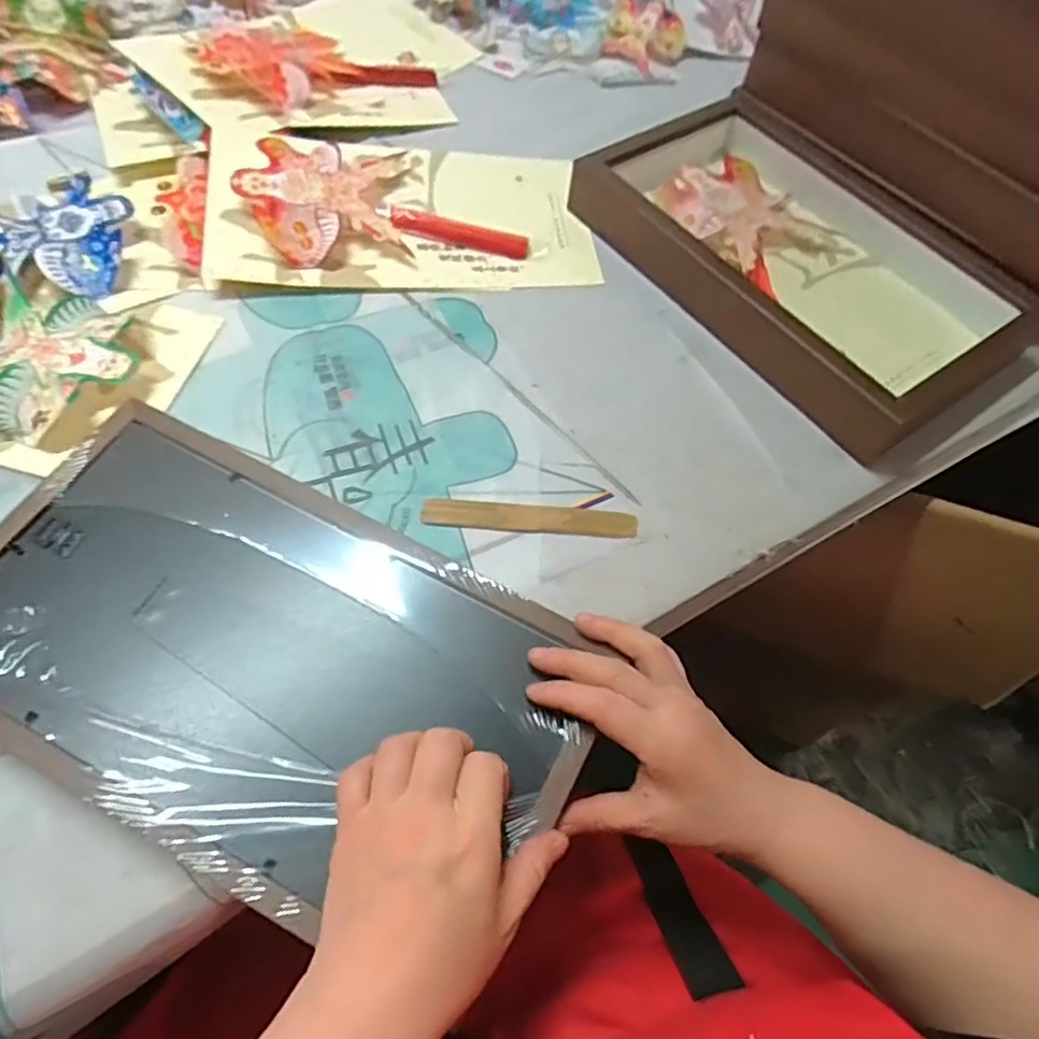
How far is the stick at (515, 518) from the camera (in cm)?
44.5
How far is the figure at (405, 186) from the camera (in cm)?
55.5
